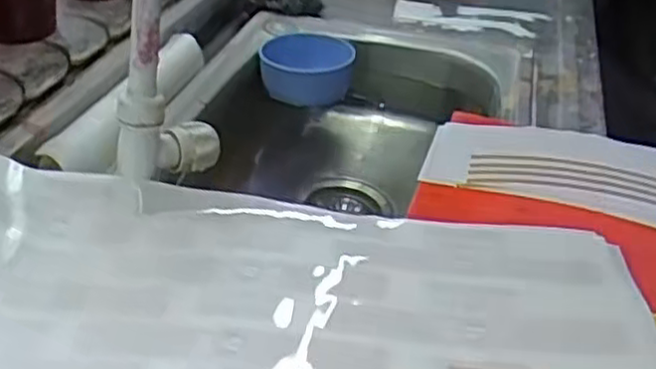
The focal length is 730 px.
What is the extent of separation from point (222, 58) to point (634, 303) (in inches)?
21.94

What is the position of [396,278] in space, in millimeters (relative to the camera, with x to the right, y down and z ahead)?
(47, 66, 507)

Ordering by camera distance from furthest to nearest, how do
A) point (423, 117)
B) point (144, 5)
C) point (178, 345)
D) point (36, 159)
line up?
point (423, 117) → point (36, 159) → point (144, 5) → point (178, 345)

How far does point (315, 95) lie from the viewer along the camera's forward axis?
833mm

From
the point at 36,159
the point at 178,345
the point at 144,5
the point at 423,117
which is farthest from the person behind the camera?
the point at 423,117

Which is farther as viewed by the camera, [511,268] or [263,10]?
[263,10]

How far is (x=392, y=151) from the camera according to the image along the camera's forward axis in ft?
2.683

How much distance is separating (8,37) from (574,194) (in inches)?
23.83

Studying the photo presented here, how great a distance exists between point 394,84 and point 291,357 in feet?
1.786

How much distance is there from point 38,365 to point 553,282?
34.3 cm

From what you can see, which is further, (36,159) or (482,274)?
(36,159)

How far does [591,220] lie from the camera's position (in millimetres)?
586

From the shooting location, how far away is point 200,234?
534mm

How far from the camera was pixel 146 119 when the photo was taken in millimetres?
522

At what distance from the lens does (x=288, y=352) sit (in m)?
0.444

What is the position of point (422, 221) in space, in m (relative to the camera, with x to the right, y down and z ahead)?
(0.072, 0.028, 0.556)

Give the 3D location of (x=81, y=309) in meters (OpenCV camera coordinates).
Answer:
(-0.157, 0.080, 0.460)

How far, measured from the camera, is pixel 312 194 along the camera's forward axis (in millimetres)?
763

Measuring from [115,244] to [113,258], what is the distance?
14mm

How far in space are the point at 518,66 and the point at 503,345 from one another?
0.501 meters

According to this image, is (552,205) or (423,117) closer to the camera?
(552,205)

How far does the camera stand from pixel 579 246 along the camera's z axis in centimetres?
55.4

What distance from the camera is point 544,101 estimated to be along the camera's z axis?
2.631 ft
